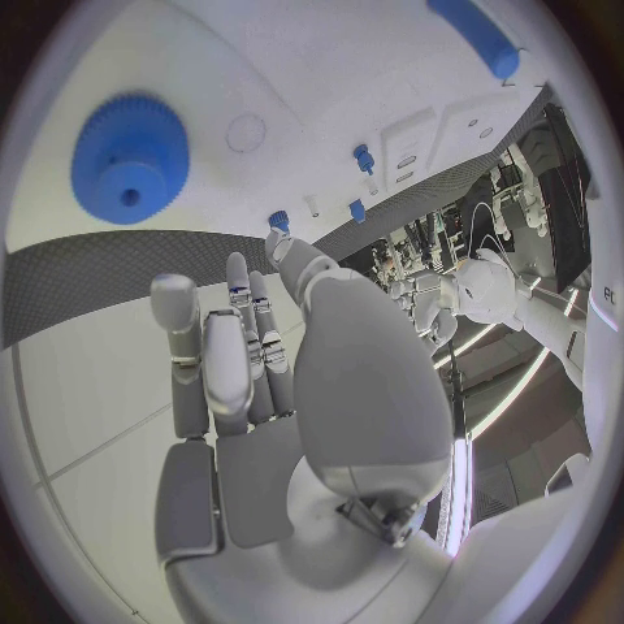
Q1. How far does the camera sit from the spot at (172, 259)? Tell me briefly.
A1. I'd estimate 164 mm.

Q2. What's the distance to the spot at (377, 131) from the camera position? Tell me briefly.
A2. I'd estimate 111 mm.

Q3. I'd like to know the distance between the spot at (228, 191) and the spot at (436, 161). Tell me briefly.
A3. Around 261 mm.

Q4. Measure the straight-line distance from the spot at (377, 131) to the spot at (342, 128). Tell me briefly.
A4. Somewhere around 37 mm.

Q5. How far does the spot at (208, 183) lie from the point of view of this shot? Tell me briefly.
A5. Roughly 101 mm from the viewpoint.

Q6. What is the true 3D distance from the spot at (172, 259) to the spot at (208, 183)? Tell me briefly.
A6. About 106 mm.

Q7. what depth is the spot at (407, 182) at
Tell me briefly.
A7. Approximately 217 mm.

